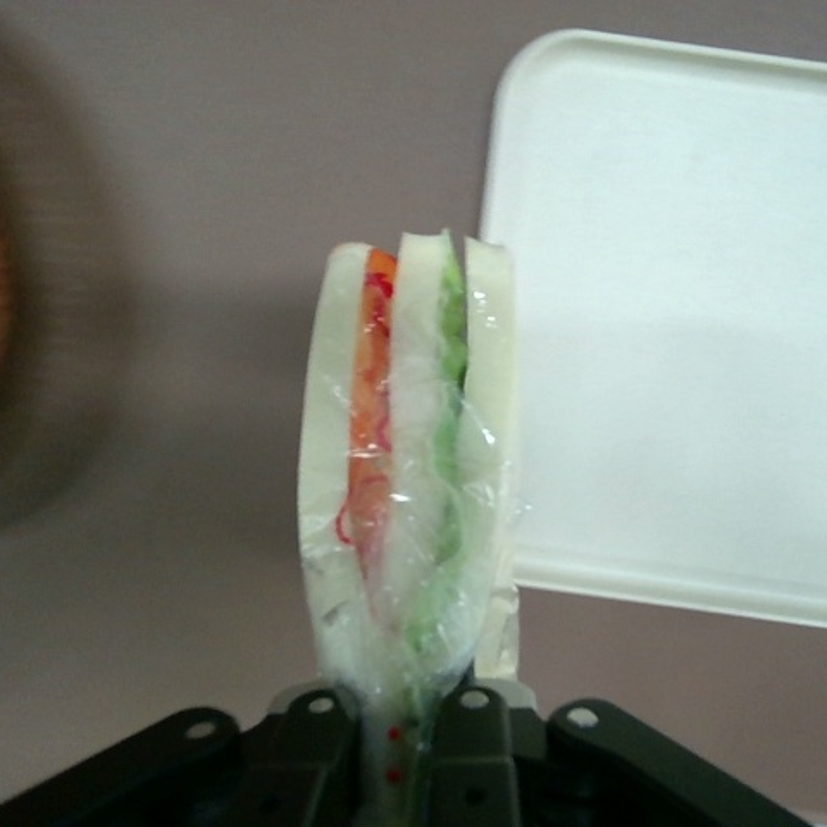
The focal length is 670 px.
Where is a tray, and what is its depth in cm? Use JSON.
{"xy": [777, 328], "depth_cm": 32.4}
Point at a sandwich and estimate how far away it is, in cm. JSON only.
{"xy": [409, 466], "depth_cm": 14.5}
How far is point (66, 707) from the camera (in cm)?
40.5
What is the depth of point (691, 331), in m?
0.33
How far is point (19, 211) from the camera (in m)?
0.33
